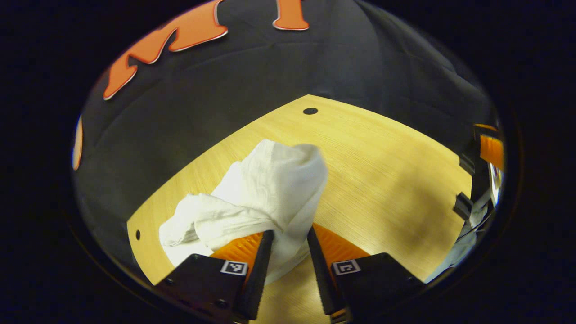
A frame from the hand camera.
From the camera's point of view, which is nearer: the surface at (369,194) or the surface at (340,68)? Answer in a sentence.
The surface at (369,194) is closer to the camera.
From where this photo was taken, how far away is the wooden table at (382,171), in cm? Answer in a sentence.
The wooden table at (382,171) sits about 27 centimeters away.
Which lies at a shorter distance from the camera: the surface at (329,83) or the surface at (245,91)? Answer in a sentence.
It's the surface at (245,91).
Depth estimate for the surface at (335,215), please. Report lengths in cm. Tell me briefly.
Around 24 centimeters.
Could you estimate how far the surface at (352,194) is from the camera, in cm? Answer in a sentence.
The surface at (352,194) sits about 26 centimeters away.
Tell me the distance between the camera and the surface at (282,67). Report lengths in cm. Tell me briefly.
42 centimeters.
